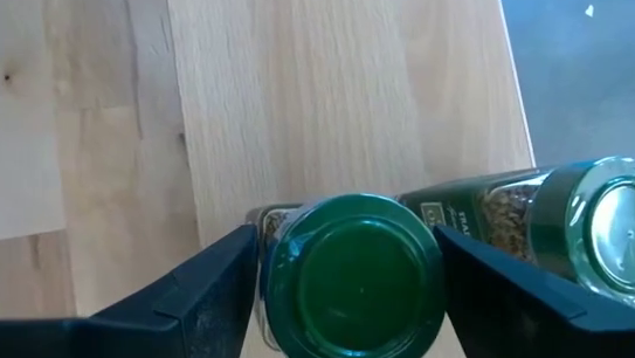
What's the distance to point (147, 298) from the camera position (cm)? Tell me briefly.

Roughly 6.4 centimeters.

Given the green-capped spice jar near (353, 282) and point (393, 53), return the one closer to the camera. Answer in a sentence.

The green-capped spice jar near (353, 282) is in front.

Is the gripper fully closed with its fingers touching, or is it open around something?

The gripper is open around a green-lidded jar, with its fingers apart.

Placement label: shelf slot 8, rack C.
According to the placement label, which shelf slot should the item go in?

Slot 8

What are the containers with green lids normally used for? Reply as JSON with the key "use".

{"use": "storing spices or dried herbs"}

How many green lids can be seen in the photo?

There are two green lids.

